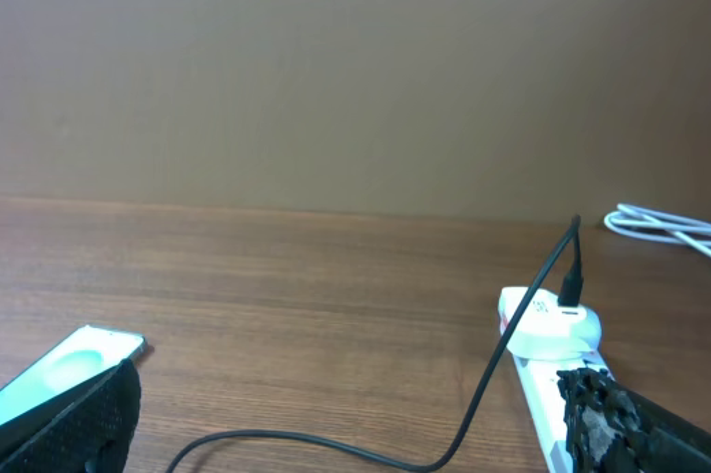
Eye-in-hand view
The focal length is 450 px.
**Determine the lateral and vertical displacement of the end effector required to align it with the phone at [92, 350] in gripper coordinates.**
21.6 cm to the left and 17.2 cm down

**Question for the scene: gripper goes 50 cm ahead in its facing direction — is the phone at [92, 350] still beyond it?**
no

